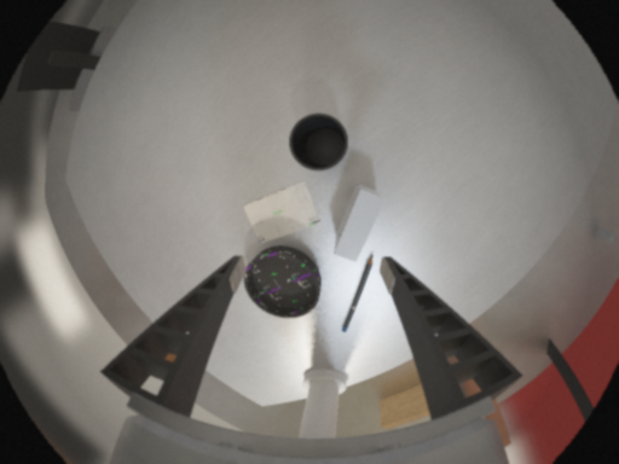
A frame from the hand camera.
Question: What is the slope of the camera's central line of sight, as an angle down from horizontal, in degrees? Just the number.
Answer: 69

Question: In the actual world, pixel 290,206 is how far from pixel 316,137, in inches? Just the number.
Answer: 3.4

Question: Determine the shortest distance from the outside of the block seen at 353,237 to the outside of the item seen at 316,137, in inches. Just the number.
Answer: 1.2

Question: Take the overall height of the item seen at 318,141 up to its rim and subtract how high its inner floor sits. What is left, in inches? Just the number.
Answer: 2.5

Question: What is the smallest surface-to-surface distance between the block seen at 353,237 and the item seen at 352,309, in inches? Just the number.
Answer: 1.1

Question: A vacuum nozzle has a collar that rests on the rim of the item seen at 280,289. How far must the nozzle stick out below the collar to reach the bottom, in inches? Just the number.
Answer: 0.7

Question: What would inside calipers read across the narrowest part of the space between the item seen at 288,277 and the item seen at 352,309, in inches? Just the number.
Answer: 1.9

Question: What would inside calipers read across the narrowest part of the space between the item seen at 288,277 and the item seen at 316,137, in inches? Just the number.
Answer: 4.1

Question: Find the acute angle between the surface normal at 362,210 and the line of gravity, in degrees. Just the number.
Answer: 0

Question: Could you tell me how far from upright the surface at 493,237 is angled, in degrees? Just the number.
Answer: 90

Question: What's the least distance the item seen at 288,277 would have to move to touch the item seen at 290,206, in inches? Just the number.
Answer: 0.3

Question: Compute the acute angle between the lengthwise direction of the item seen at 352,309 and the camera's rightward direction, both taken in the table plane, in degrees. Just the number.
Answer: 80

